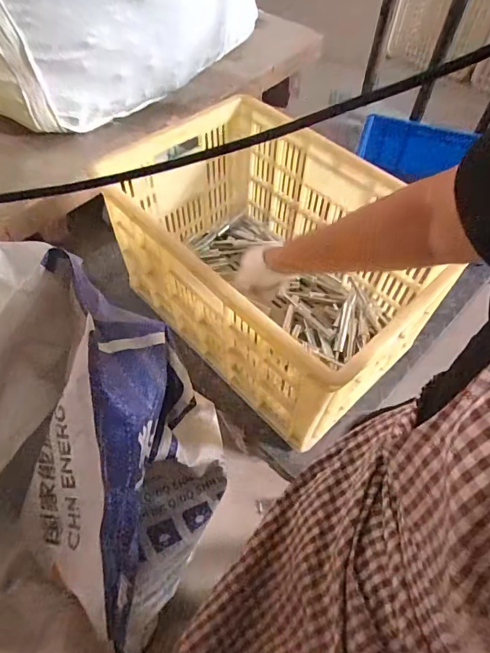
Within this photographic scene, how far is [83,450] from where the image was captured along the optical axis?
1.232ft

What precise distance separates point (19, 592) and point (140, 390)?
26.2 centimetres

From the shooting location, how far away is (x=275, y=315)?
0.781 m

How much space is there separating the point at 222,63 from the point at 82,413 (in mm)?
1248

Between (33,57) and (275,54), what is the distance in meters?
0.712

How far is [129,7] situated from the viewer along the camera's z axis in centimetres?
90.1

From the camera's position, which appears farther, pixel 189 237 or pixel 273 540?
pixel 189 237

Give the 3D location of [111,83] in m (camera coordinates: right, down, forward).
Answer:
(-0.324, -0.588, 1.008)

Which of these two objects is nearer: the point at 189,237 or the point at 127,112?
the point at 189,237

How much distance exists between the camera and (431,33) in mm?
1531

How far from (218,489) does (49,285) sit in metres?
0.359

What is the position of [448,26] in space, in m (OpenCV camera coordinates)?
(0.504, -0.742, 1.030)

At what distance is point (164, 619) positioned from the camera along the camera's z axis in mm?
684

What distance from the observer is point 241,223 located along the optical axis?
0.865 metres

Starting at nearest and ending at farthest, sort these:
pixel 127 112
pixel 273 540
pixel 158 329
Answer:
1. pixel 273 540
2. pixel 158 329
3. pixel 127 112

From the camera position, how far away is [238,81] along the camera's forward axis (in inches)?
50.27

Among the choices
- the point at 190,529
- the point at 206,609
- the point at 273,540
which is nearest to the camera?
the point at 206,609

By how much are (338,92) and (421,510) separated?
5.287ft

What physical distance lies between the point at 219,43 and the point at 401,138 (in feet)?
3.404

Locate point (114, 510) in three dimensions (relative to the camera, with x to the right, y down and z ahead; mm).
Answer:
(-117, 166, 374)

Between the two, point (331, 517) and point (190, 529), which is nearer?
point (331, 517)

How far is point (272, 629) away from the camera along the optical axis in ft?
0.988

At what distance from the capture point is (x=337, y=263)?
508mm
